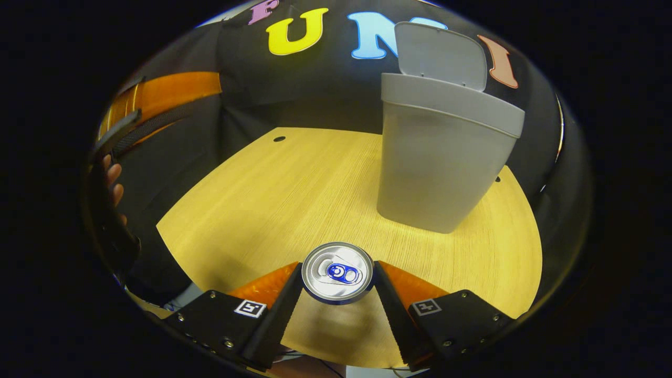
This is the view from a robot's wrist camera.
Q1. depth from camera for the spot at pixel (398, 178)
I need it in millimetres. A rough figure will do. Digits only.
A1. 236

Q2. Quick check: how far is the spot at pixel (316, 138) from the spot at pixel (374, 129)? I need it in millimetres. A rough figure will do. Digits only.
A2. 217

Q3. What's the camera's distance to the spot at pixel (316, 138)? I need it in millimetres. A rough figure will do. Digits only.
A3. 582

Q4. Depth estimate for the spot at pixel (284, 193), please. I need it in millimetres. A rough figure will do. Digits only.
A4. 368

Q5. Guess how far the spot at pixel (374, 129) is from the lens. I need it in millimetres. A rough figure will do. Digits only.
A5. 572

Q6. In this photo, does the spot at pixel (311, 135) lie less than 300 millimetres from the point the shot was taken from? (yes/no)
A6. No

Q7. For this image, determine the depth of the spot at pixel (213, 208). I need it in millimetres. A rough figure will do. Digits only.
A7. 338

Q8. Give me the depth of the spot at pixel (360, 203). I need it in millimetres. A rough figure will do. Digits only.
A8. 337

